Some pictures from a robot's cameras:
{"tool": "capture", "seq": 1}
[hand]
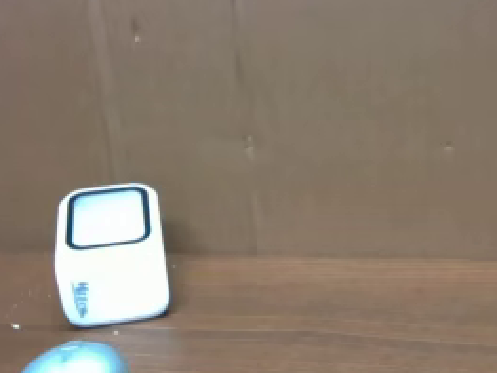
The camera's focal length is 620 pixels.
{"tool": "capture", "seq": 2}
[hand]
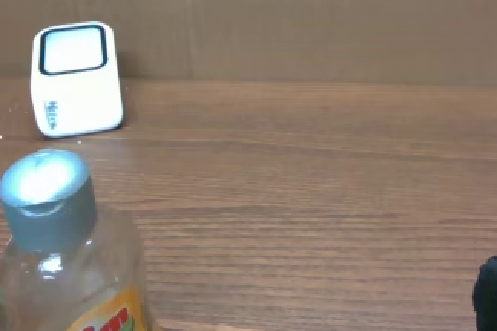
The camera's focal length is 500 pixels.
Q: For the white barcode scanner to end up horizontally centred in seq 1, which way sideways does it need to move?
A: Right.
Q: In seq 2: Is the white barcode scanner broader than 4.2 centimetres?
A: Yes.
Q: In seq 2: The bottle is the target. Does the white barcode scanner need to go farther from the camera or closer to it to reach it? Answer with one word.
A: Closer.
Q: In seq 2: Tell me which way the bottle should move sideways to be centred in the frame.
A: Right.
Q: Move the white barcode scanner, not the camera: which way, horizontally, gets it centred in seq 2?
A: Right.
